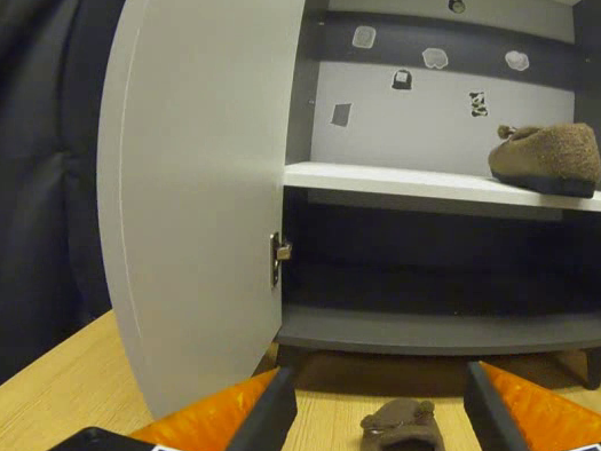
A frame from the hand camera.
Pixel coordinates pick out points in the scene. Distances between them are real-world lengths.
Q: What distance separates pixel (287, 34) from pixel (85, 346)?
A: ~63.8 centimeters
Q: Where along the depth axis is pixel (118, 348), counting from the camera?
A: ~56.1 centimeters
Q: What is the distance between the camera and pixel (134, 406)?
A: ~42.4 centimeters
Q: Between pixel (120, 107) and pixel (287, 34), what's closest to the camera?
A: pixel (120, 107)
